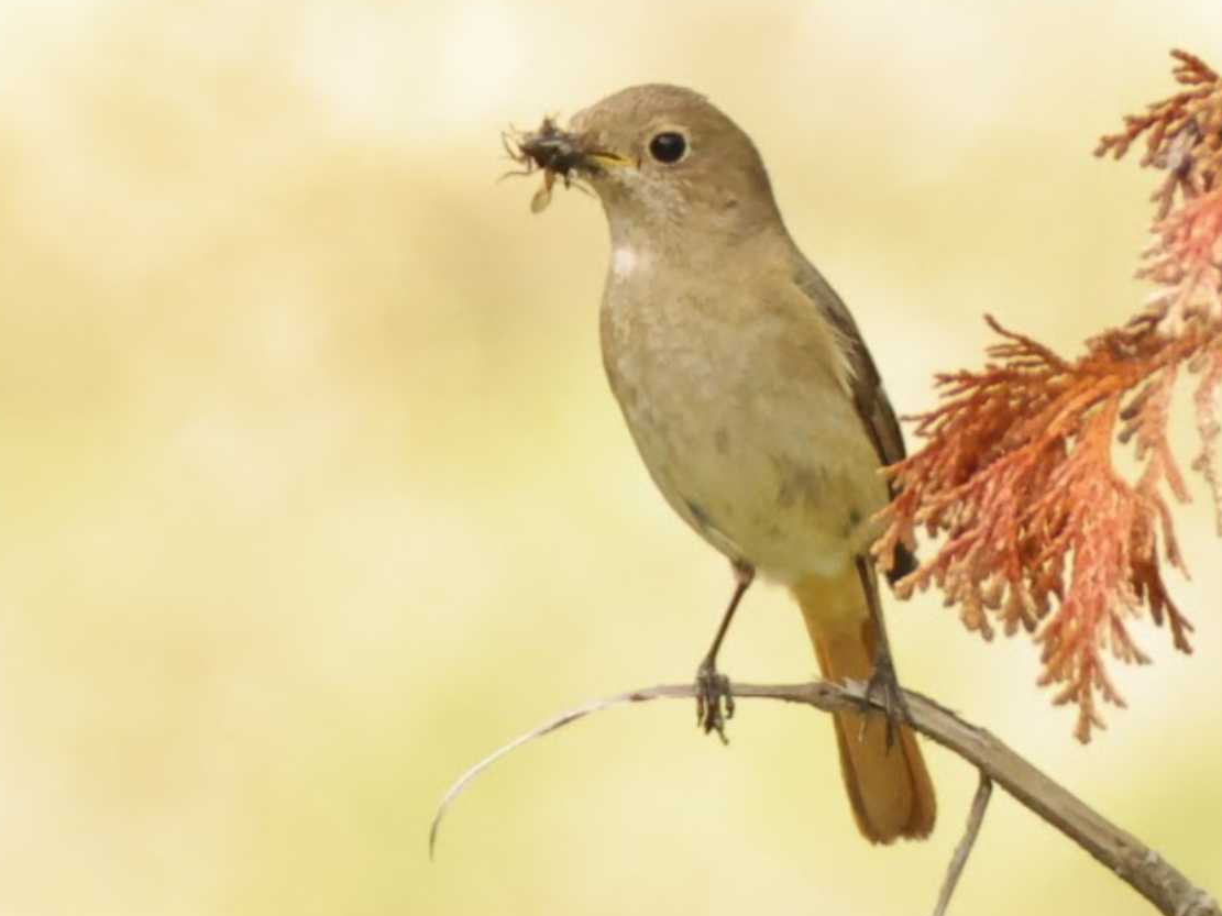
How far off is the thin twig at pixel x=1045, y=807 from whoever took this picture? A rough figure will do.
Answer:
672 millimeters.
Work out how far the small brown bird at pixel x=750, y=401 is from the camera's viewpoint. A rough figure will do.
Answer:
841 millimeters.
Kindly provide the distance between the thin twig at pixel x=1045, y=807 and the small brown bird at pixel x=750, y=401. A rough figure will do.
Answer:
185 millimeters.
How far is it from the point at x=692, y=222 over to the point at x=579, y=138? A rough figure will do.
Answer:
29 millimeters.
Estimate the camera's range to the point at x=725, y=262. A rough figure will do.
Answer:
850 millimeters.
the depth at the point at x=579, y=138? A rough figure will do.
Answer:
839 millimeters.
